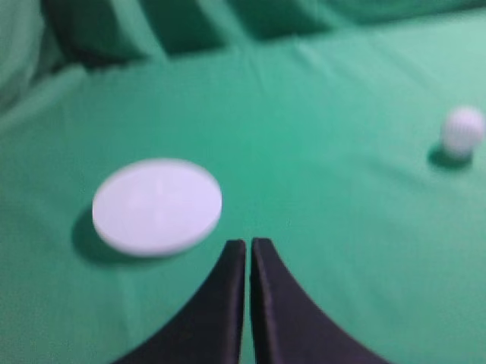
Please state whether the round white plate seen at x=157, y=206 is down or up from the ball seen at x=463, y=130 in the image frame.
Down.

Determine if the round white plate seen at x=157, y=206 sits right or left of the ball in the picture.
Left.

